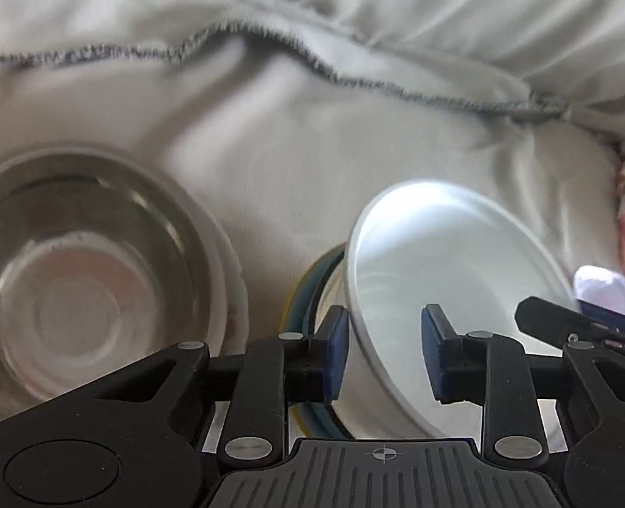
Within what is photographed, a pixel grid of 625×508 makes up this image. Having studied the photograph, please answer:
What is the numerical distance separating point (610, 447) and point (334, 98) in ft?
1.33

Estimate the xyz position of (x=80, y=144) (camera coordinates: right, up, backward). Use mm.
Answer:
(-134, 58, -232)

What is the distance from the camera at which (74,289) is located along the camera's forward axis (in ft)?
0.81

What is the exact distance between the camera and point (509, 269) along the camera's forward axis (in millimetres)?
201

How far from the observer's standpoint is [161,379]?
0.296 ft

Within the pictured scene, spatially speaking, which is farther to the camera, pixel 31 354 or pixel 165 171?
pixel 165 171

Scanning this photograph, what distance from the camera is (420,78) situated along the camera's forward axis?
1.593ft

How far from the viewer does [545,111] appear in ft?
1.81

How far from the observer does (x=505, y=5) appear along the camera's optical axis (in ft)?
1.52

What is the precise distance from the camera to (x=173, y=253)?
253 millimetres

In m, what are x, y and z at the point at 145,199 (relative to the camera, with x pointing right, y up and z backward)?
(-0.095, 0.028, -0.246)

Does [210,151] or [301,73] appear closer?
[210,151]

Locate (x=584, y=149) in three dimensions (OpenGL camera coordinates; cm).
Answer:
(41.0, 15.3, -59.3)

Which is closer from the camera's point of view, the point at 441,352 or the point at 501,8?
the point at 441,352

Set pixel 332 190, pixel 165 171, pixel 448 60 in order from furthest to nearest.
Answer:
1. pixel 448 60
2. pixel 332 190
3. pixel 165 171

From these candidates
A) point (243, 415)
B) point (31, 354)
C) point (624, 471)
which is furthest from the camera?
point (31, 354)

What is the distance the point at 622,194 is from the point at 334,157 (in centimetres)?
46.1

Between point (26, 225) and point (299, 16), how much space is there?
0.34 meters

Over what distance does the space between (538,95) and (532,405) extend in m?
0.64

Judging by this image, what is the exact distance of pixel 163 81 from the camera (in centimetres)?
34.7

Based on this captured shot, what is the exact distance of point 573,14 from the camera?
0.47 meters

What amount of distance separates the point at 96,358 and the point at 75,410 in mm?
189

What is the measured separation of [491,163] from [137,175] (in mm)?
366
